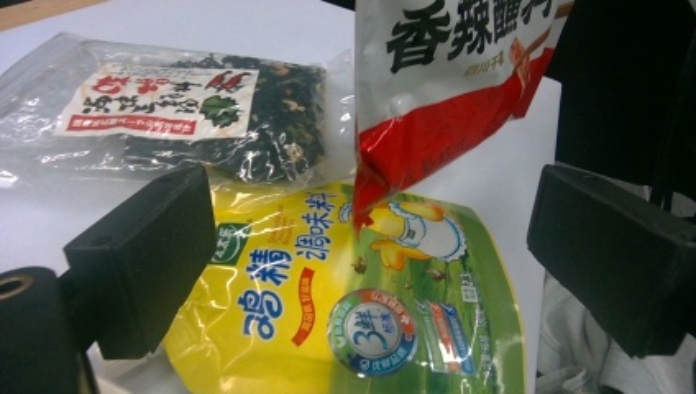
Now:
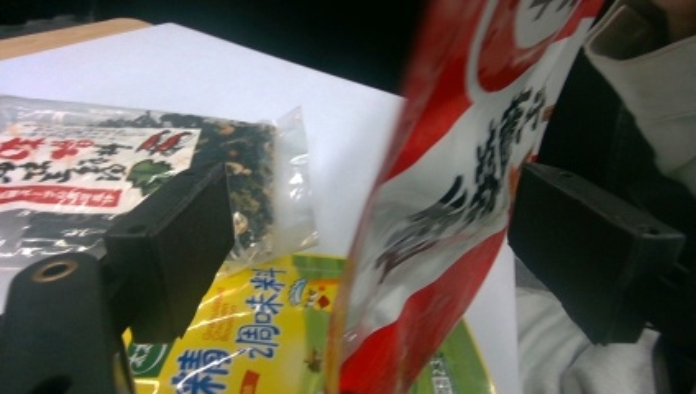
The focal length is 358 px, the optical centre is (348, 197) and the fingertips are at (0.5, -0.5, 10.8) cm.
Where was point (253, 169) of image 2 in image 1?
[306, 107]
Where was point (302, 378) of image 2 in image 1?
[350, 276]
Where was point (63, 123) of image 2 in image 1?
[141, 64]
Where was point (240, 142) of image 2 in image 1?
[294, 82]
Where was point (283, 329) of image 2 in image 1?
[333, 239]
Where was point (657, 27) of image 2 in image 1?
out of view
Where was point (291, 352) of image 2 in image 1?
[340, 257]
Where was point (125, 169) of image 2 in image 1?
[198, 104]
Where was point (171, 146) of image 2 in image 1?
[234, 85]
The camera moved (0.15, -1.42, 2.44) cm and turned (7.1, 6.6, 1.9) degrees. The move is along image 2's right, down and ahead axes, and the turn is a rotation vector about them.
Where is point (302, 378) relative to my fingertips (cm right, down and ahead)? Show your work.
Match in image 1: (350, 276)
Lens distortion: small
Without the rotation = (350, 276) rotated by (-7.1, -6.6, -1.9) degrees = (311, 325)
Disparity in y = 325 - 378 = -53 px
Pixels from centre = 325 - 197 = 128 px
Depth = (focal length * move down - pixels from centre * move ahead) / disparity = (358 * (-1.42) - 128 * 2.44) / (-53) = (-508.36 - 312.32) / (-53) = -820.68 / (-53) = 15.5 cm
Right of the camera = (x - centre x) * depth / focal length = (302 - 348) * 15.5 / 358 = -2.0 cm
Down from the camera = (y - centre y) * depth / focal length = (378 - 197) * 15.5 / 358 = 7.8 cm
From the fingertips = (right, down, depth) - fingertips = (-2.0, 7.8, 15.5) - (0.5, -0.5, 10.8) = (-2.5, 8.3, 4.7) cm
Would closing now pinch that exact spot? no
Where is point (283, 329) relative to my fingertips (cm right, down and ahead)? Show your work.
Match in image 1: (333, 239)
Lens distortion: small
Without the rotation = (333, 239) rotated by (-7.1, -6.6, -1.9) degrees = (293, 287)
Disparity in y = 287 - 329 = -42 px
Pixels from centre = 287 - 197 = 90 px
Depth = (focal length * move down - pixels from centre * move ahead) / disparity = (358 * (-1.42) - 90 * 2.44) / (-42) = (-508.36 - 219.6) / (-42) = -727.96 / (-42) = 17.3 cm
Right of the camera = (x - centre x) * depth / focal length = (283 - 348) * 17.3 / 358 = -3.1 cm
Down from the camera = (y - centre y) * depth / focal length = (329 - 197) * 17.3 / 358 = 6.4 cm
From the fingertips = (right, down, depth) - fingertips = (-3.1, 6.4, 17.3) - (0.5, -0.5, 10.8) = (-3.6, 6.9, 6.5) cm
Would closing now pinch that exact spot? no
